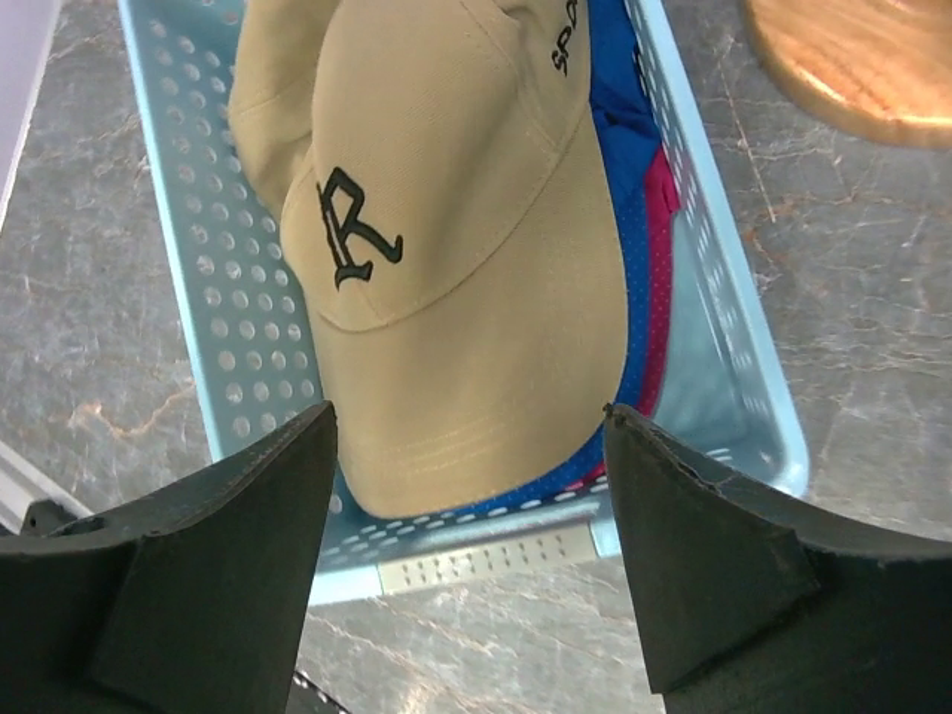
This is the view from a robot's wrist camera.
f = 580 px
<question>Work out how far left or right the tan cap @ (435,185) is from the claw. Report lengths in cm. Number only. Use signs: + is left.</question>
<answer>+1.2</answer>
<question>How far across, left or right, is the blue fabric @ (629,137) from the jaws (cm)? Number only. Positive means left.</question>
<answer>-6.2</answer>
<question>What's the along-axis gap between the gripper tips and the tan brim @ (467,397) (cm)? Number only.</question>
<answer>4.7</answer>
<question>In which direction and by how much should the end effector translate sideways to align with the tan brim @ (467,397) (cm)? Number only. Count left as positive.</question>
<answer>+0.1</answer>
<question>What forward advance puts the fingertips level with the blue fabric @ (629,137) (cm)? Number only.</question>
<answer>12.7</answer>
